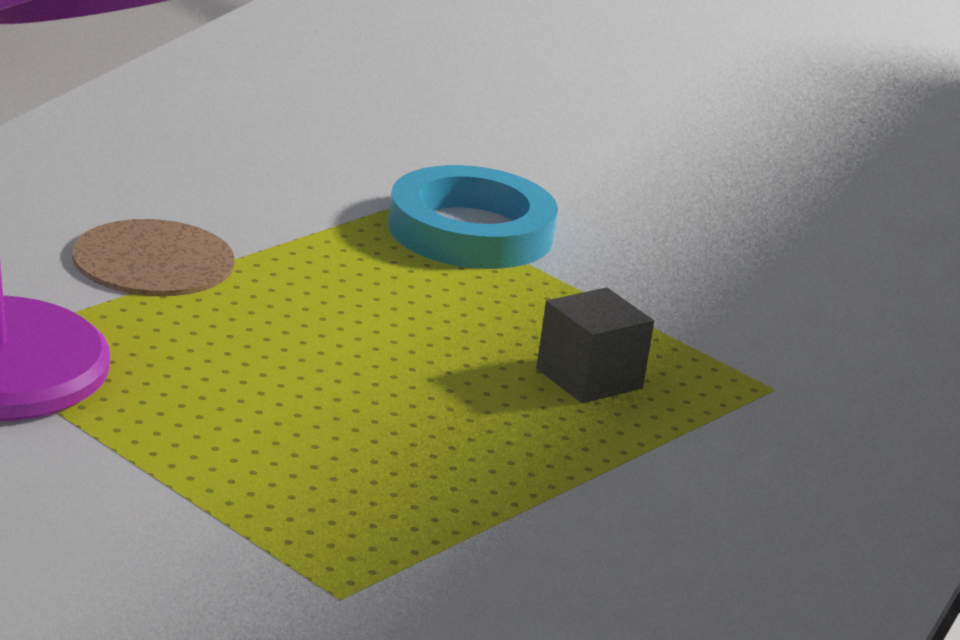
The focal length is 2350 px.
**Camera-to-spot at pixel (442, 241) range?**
1.56 metres.

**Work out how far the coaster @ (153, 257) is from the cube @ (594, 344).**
0.31 metres.

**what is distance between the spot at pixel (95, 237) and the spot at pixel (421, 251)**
0.22 metres.

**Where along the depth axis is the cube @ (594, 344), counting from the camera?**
1.40 metres.

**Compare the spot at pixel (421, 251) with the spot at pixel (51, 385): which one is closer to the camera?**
The spot at pixel (51, 385).

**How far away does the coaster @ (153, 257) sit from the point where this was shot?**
1.51 metres.

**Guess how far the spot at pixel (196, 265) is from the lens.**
1.51 metres.

